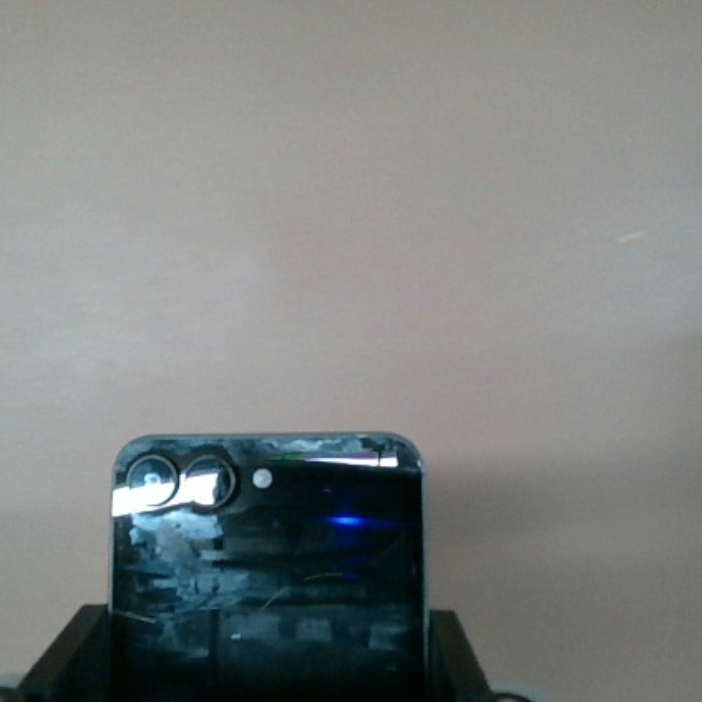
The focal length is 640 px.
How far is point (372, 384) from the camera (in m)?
0.33
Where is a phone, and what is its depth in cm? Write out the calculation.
Location: (269, 585)
Edge pixels: (110, 614), (427, 614)
Apparent size = 427 - 110 = 317 px
Real size ≈ 7.2 cm
Depth = focal length * real size / apparent size = 640 * 7.2 / 317 = 14.5 cm
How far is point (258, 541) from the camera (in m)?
0.15
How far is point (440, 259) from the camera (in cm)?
33.0
